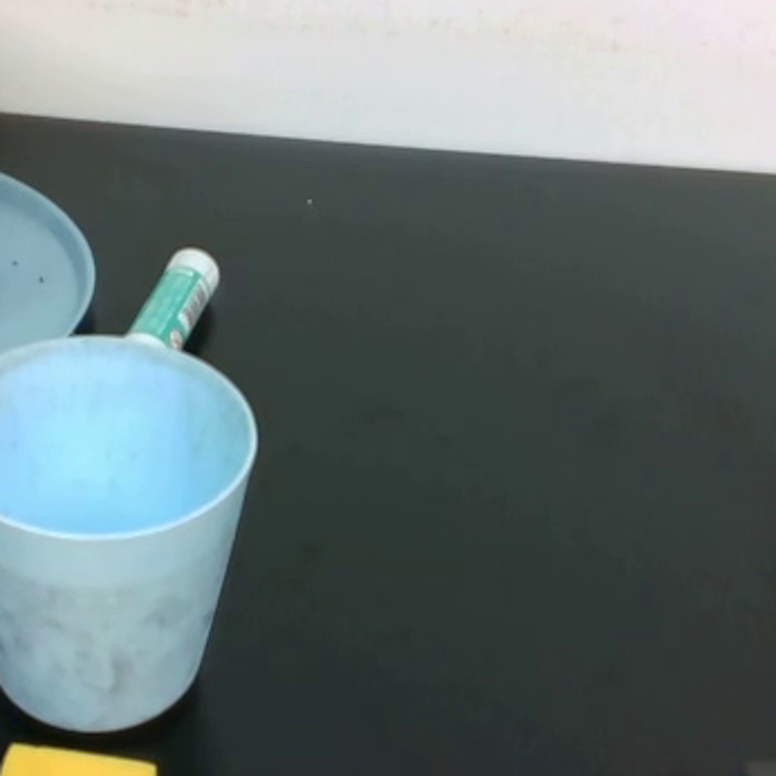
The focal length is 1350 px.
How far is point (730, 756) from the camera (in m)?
0.364
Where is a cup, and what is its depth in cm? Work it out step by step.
Pixel: (93, 456)
Edges: (66, 340), (167, 708)
Size in the image = √((167 - 66)² + (708 - 340)²) = 382 px
Physical size ≈ 10.0 cm
Distance = focal length × physical size / size in the image = 1350 × 10.0 / 382 = 35.3 cm
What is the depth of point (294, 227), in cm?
55.1
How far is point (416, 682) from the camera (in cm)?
37.3
